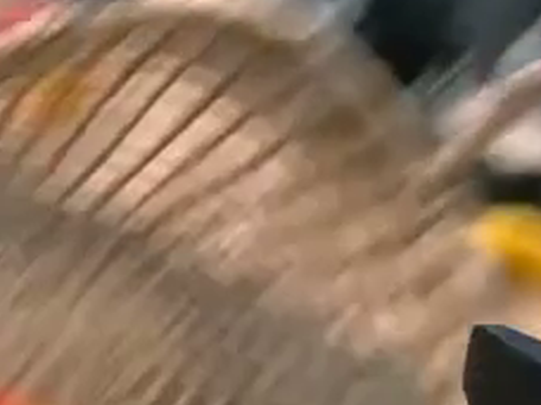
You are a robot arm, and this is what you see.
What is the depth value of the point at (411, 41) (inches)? 26.5
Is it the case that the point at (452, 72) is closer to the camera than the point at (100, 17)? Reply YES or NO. NO
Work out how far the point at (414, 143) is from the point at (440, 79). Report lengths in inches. 12.9
